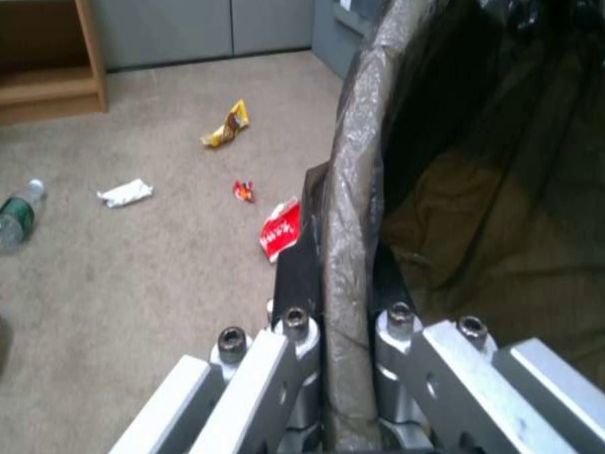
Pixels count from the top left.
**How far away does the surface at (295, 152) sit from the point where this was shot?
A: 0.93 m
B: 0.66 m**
A: 0.93 m

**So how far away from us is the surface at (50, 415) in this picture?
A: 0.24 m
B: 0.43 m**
B: 0.43 m

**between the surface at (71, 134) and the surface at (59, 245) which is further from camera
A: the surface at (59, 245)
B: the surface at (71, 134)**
B: the surface at (71, 134)

